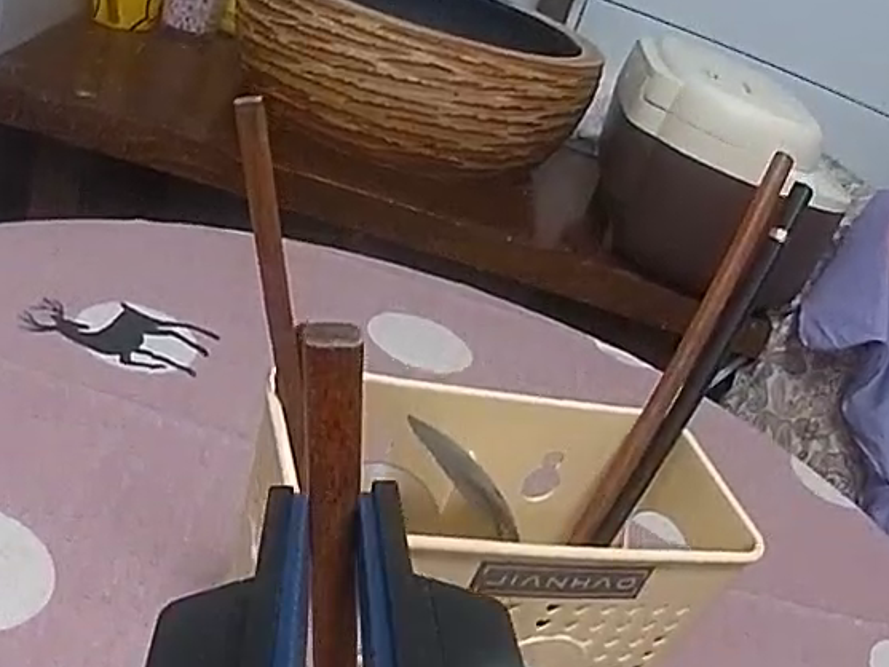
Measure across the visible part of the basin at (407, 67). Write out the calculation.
Real size ≈ 34.3 cm
Edge pixels: (236, 14), (576, 124)
Size in pixels = √((576 − 236)² + (124 − 14)²) = 357 px
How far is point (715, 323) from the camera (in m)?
0.30
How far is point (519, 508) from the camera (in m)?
0.31
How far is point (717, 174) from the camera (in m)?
0.78
